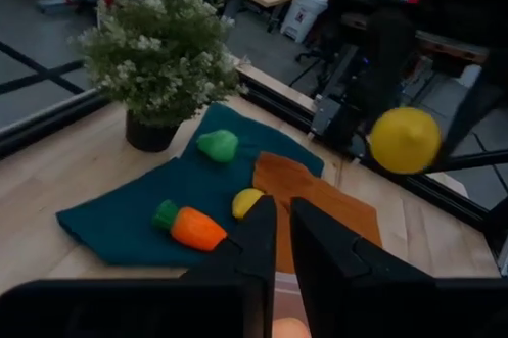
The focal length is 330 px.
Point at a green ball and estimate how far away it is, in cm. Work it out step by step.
Location: (218, 145)
Endpoints: (198, 139), (236, 150)
Apparent size = √((236 - 198)² + (150 - 139)²) = 40 px
Real size ≈ 6.1 cm
Depth = focal length · real size / apparent size = 330 · 6.1 / 40 = 50.3 cm
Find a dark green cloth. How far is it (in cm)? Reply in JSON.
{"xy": [119, 225], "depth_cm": 34.6}
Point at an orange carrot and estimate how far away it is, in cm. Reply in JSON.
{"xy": [192, 229], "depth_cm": 35.2}
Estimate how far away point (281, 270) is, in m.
0.39
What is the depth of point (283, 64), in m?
3.60
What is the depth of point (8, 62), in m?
1.93
